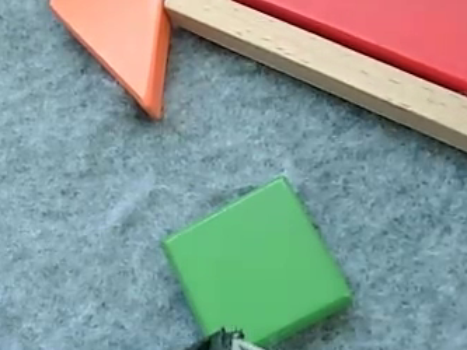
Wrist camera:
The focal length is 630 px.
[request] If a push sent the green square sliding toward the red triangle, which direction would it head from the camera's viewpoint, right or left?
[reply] right
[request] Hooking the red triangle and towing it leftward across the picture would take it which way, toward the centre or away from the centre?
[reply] toward the centre
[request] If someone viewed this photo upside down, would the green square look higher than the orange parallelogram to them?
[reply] yes
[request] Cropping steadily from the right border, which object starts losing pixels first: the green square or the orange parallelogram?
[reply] the green square
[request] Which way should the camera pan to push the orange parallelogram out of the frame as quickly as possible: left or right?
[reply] right
